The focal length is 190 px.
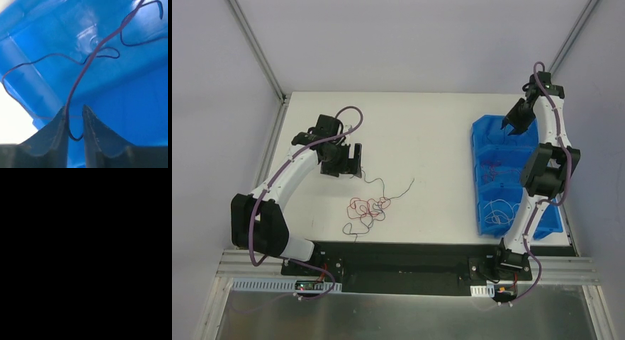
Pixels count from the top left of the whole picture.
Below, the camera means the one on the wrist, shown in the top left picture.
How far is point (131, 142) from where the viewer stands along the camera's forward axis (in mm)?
77

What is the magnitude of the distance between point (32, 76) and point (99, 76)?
8.8 centimetres

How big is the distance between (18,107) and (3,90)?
37 mm

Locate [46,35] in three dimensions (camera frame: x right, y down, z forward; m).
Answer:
(-0.046, -0.060, 0.237)

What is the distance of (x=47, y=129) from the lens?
0.308ft

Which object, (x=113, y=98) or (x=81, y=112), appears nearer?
(x=113, y=98)

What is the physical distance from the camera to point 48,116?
0.830 ft

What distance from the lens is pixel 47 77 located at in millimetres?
268

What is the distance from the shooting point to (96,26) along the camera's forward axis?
22.3cm

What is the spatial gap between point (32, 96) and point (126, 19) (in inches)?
5.67

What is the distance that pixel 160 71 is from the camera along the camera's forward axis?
0.229m

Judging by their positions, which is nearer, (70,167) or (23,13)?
(23,13)

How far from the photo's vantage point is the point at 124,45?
0.228 meters

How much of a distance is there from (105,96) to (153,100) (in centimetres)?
7.4

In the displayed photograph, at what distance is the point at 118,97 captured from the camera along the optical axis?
0.780ft

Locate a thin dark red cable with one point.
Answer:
(91, 58)

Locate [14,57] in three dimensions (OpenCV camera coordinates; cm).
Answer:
(-8.7, -3.3, 23.8)

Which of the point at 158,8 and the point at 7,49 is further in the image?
the point at 7,49
